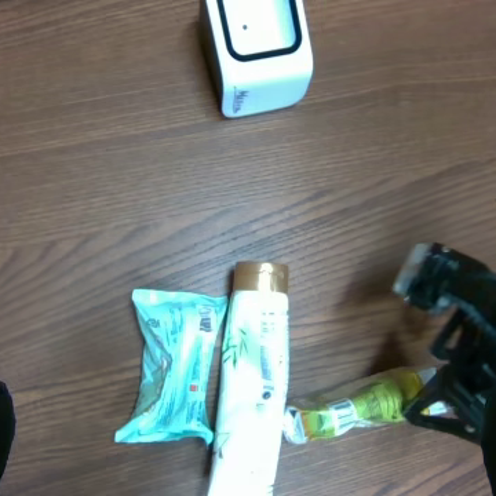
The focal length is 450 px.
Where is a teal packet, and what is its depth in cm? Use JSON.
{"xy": [178, 316], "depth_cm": 38.1}
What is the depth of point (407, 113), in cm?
48.8
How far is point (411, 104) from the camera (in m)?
0.491
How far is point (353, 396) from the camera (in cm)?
37.9
